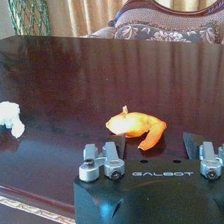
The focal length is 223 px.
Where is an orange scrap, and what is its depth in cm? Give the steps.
Pixel: (136, 125)
Endpoints: (117, 114), (159, 140)
Size in the image = sqrt((159 - 117)^2 + (140 - 114)^2) = 49 px
Physical size ≈ 5.1 cm
Distance = focal length * physical size / size in the image = 223 * 5.1 / 49 = 23.2 cm
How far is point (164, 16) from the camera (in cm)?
161.3
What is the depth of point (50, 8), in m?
2.46
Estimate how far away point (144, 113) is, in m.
0.27
